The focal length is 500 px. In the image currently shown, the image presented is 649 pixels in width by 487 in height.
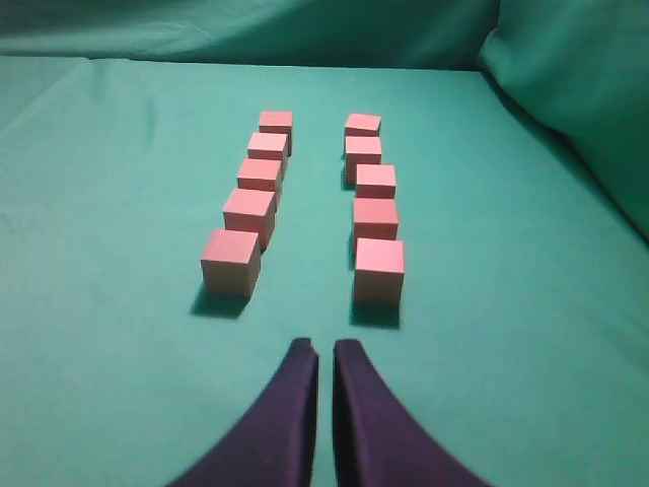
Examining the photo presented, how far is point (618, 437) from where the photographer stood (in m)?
0.238

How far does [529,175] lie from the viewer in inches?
17.17

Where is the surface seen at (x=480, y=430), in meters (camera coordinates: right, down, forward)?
(0.074, 0.099, 0.242)

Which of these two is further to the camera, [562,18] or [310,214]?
[562,18]

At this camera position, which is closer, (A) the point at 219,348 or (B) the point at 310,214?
(A) the point at 219,348

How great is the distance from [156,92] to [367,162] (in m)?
0.293

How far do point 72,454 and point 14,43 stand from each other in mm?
665

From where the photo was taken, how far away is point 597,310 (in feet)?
1.004

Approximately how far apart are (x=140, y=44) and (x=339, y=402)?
0.688 m

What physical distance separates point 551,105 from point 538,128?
0.039 meters

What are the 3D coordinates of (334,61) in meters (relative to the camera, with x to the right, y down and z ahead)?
(0.010, -0.226, 0.688)

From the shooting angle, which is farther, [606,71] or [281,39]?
[281,39]

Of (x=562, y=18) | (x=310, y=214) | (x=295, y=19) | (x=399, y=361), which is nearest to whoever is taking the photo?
(x=399, y=361)

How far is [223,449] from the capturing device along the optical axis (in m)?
0.073

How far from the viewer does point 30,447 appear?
0.232m

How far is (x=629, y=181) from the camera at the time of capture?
1.242 ft

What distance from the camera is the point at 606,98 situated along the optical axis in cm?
38.5

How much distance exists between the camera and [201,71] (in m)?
0.632

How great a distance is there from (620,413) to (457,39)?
540 millimetres

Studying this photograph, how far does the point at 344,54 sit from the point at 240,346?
20.00 inches

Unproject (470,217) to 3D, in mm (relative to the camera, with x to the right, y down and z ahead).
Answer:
(110, -6, 382)

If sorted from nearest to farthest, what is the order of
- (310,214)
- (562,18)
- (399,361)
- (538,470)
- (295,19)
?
1. (538,470)
2. (399,361)
3. (310,214)
4. (562,18)
5. (295,19)

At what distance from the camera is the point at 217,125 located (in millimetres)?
504
